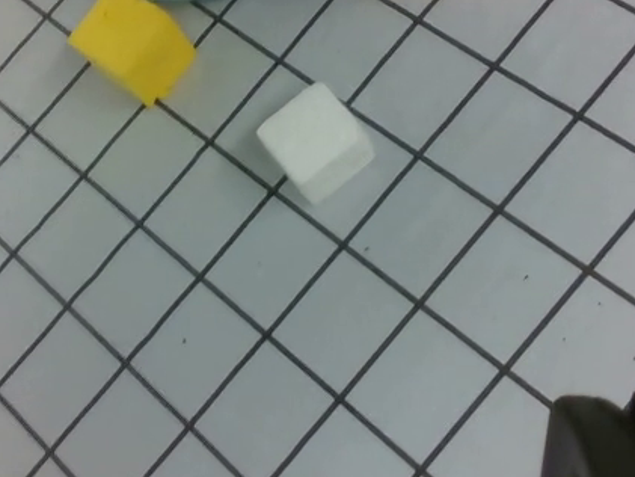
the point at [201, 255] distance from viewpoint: 39 cm.
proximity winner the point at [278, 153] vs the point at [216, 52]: The point at [278, 153].
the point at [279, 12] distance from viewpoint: 42 cm.
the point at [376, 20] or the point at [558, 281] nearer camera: The point at [558, 281].
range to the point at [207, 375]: 37 cm.
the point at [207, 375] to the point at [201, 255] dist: 5 cm.
